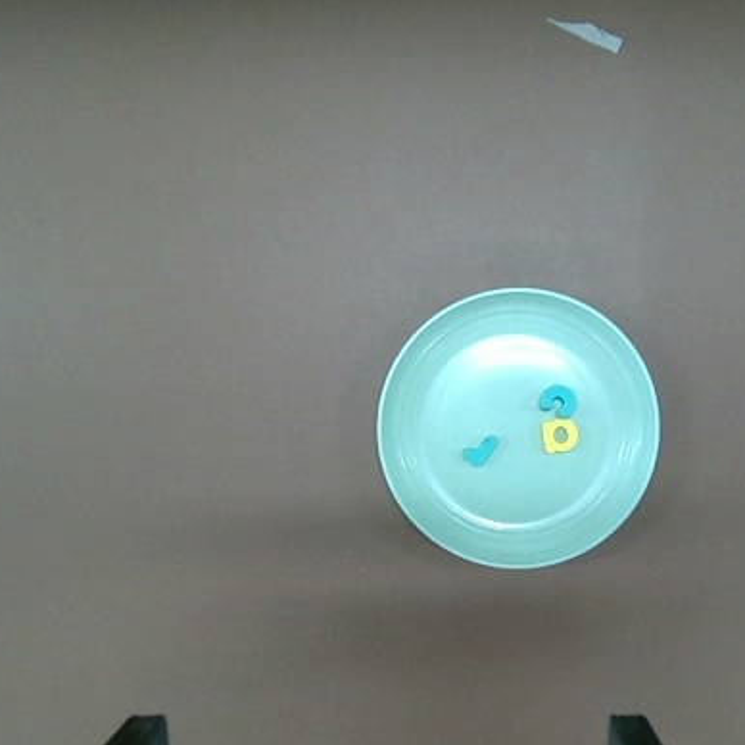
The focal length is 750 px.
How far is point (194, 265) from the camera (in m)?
0.55
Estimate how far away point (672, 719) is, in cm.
56.3
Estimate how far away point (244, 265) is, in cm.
54.3
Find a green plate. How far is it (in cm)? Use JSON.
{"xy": [519, 404], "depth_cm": 53.8}
